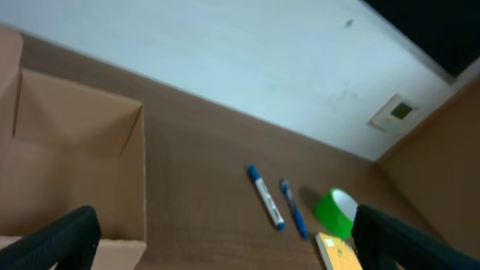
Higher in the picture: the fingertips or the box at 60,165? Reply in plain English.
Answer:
In the picture, the box at 60,165 appears higher than the fingertips.
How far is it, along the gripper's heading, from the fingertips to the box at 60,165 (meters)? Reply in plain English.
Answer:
Estimated 0.196 metres.
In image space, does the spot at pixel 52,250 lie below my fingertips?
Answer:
Yes.
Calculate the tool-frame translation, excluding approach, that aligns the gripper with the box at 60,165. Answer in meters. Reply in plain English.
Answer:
Move 0.210 metres to the left and 0.115 metres down.
